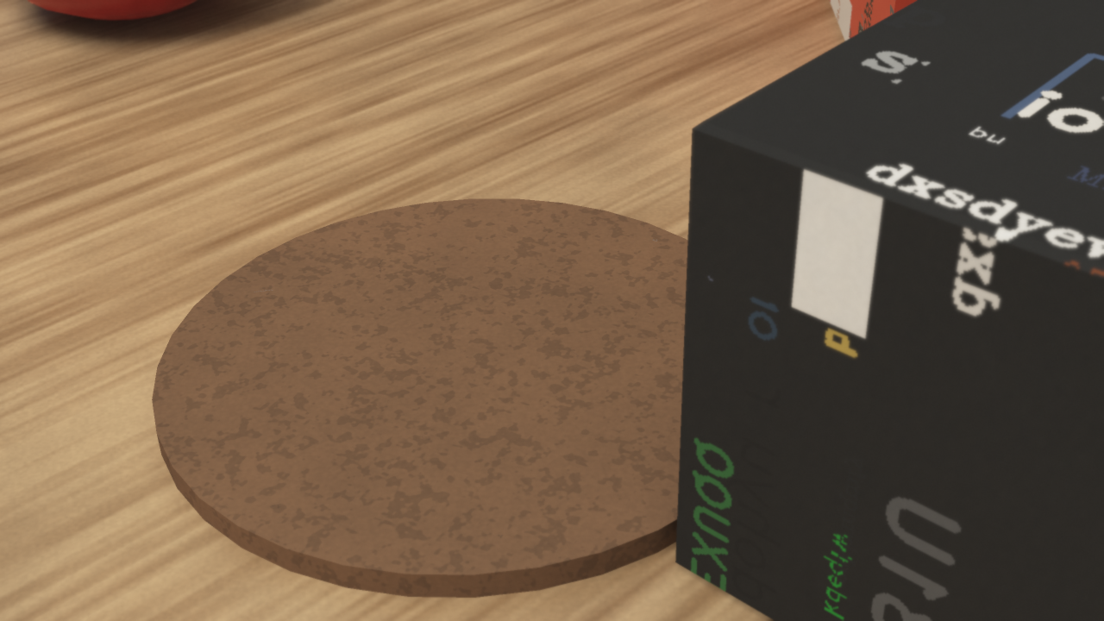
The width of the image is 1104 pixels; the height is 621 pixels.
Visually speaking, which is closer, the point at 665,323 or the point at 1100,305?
the point at 1100,305

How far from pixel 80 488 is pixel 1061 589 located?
13.1 centimetres

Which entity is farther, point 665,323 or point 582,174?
point 582,174

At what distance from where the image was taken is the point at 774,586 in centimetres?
17.1

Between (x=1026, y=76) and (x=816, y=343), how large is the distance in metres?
0.038

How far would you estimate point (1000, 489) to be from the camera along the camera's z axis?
0.140m

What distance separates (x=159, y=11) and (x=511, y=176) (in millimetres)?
113

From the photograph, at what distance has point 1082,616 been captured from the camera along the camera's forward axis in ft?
0.460

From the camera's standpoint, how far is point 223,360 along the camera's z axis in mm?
216

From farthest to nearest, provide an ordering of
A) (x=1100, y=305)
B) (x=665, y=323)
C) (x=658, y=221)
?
(x=658, y=221)
(x=665, y=323)
(x=1100, y=305)

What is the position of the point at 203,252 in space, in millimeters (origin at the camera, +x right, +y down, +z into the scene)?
(-62, -10, 251)

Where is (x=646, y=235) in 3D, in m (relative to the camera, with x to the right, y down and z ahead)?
(0.016, -0.013, 0.245)

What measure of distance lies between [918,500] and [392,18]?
0.225 meters

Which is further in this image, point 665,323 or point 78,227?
point 78,227

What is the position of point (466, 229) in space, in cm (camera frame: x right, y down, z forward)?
(-1.5, -1.4, 24.8)

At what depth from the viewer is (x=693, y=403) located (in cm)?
16.7

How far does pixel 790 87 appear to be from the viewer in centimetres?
15.4

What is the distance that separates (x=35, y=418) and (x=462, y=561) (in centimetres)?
7.6

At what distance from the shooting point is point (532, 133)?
0.942 ft

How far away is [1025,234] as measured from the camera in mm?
127

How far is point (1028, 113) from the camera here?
147 mm

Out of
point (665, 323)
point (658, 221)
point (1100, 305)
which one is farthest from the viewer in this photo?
point (658, 221)

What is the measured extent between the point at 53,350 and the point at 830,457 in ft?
0.435
